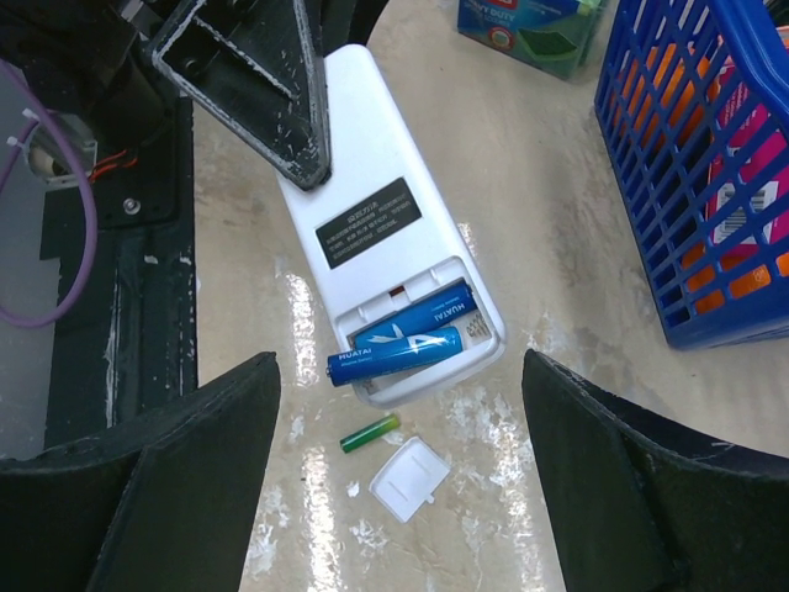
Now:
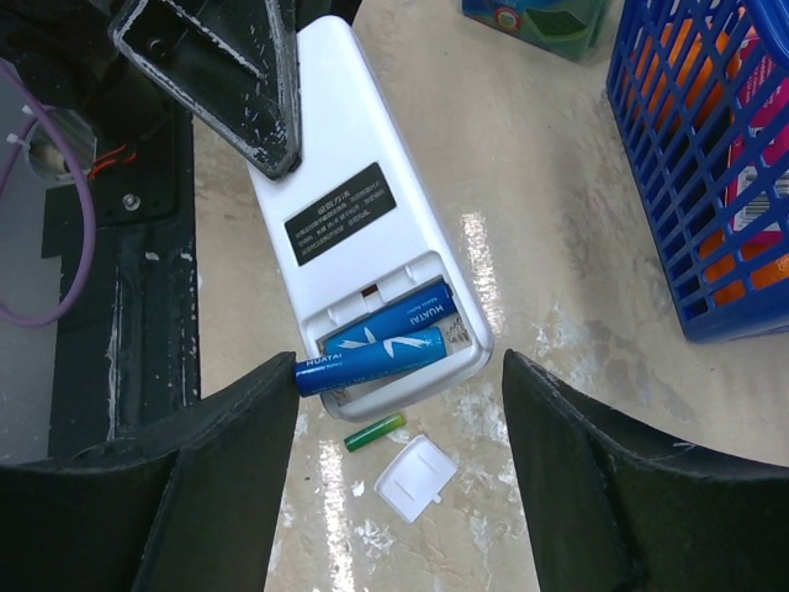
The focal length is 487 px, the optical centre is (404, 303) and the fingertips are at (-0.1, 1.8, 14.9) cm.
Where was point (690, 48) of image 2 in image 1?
[674, 72]
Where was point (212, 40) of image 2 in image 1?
[248, 62]
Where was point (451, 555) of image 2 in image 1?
[444, 554]
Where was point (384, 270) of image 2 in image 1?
[410, 273]
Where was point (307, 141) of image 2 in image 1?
[336, 156]
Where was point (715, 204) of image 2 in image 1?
[696, 218]
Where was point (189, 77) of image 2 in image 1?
[221, 94]
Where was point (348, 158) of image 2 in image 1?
[375, 173]
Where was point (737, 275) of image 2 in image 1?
[717, 285]
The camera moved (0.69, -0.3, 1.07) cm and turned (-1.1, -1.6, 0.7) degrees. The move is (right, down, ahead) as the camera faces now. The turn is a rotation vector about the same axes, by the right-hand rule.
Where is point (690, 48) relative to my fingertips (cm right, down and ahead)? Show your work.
Same point in image 1: (674, 72)
Lens distortion: small
Without the rotation = (674, 72) rotated by (1.1, 1.6, -0.7) degrees = (692, 53)
Shift in y = 53 − 48 = 5 px, too small to triangulate
Depth ≈ 26.1 cm
Right of the camera ≈ 15.6 cm
Down from the camera ≈ -13.9 cm
From the fingertips = (right, down, depth) − fingertips = (15.6, -13.9, 26.1) − (-0.1, 1.8, 14.9) = (15.7, -15.7, 11.2) cm
Between the fingers? no
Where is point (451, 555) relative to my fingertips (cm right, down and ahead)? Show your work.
Same point in image 1: (444, 554)
Lens distortion: small
Without the rotation = (444, 554) rotated by (1.1, 1.6, -0.7) degrees = (460, 542)
Shift in y = 542 − 555 = -13 px
Pixels from centre = 542 − 303 = 239 px
Depth = (focal length × move down − pixels from centre × move ahead) ÷ shift = (487 × (-0.3) − 239 × 1.07) ÷ (-13) = (-146.1 − 255.73) ÷ (-13) = -401.83 ÷ (-13) = 30.9 cm
Right of the camera ≈ 3.1 cm
Down from the camera ≈ 16.2 cm
From the fingertips = (right, down, depth) − fingertips = (3.1, 16.2, 30.9) − (-0.1, 1.8, 14.9) = (3.2, 14.4, 16.0) cm
Between the fingers? no
